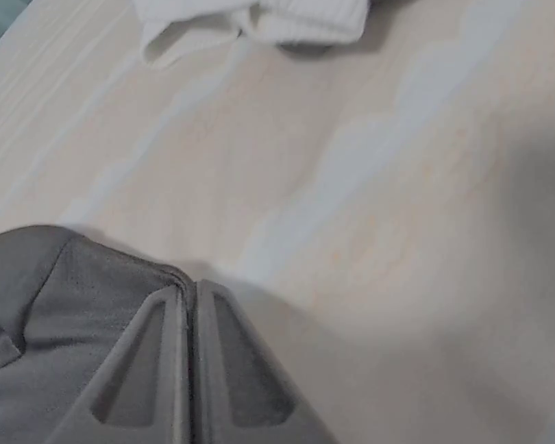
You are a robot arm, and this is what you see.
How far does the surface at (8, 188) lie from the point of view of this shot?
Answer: Roughly 20.0 cm.
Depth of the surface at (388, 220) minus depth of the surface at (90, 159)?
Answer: I'd say -7.3 cm.
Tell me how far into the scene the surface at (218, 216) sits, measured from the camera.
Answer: I'd say 10.9 cm.
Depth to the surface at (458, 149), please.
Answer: 8.2 cm.
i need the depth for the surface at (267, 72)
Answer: I'd say 12.0 cm.
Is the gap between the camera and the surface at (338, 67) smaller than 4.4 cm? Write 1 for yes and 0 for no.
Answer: 0
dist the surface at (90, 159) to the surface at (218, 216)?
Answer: The distance is about 9.3 cm.
